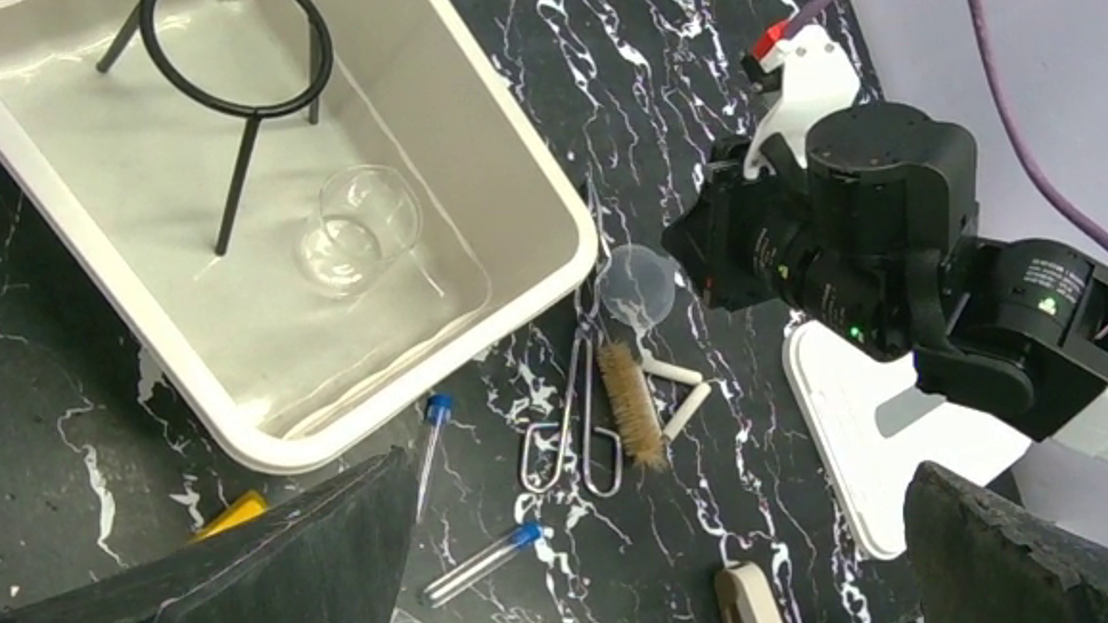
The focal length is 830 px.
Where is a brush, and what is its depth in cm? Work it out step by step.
Position in the image: (616, 361)
Edges: (613, 341), (650, 466)
Apparent span = √((650 − 613)² + (466 − 341)²) = 130 px
Real span ≈ 9.3 cm
Depth = focal length × real span / apparent span = 830 × 9.3 / 130 = 59.4 cm
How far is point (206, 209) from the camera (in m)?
0.475
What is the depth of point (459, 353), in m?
0.390
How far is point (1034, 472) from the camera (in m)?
0.883
